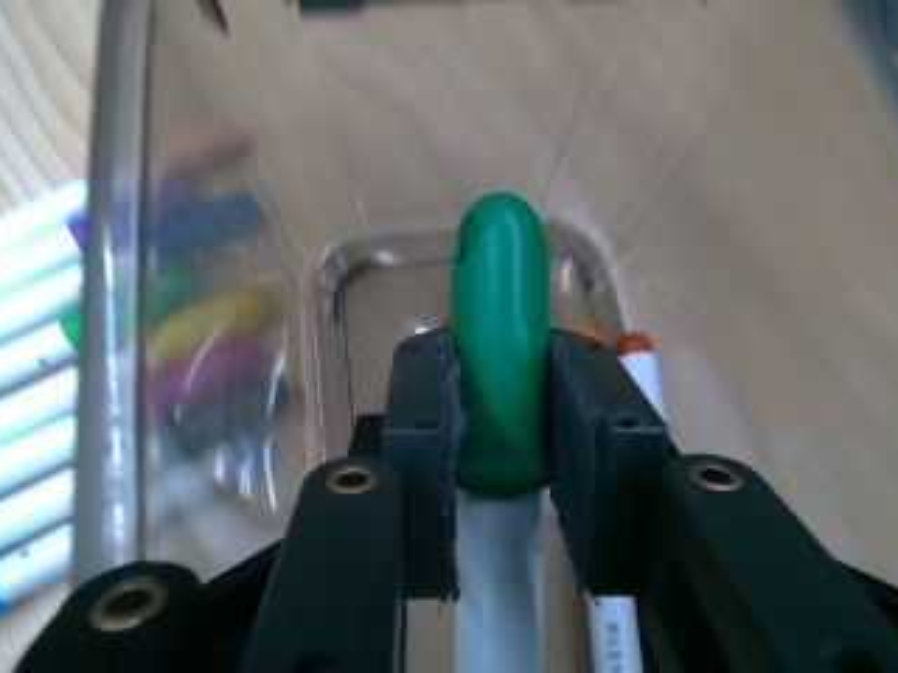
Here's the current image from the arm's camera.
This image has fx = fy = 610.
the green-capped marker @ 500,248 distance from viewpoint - 10.6 cm
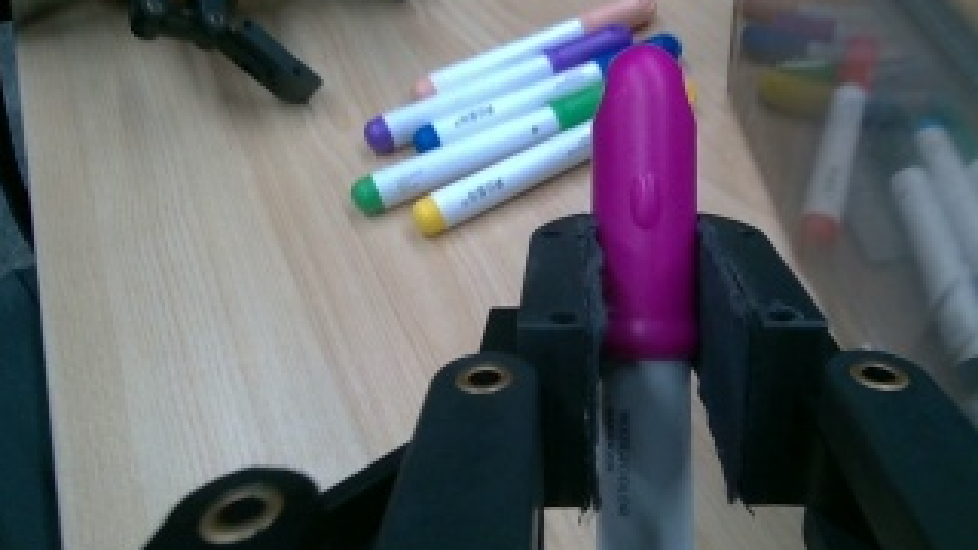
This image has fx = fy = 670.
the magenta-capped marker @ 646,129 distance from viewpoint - 11.1 cm
